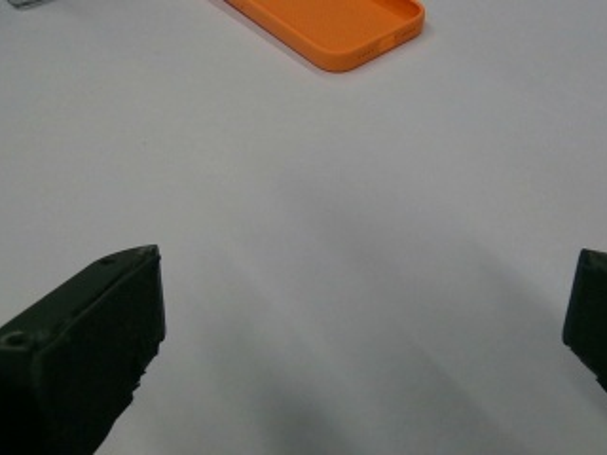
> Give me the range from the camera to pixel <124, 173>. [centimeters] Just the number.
18.1
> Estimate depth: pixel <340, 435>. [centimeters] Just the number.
11.7
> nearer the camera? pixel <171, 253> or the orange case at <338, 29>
pixel <171, 253>
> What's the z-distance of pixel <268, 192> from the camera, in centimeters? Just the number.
16.9
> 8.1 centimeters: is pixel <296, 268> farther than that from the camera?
Yes
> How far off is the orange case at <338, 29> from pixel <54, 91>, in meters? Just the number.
0.154
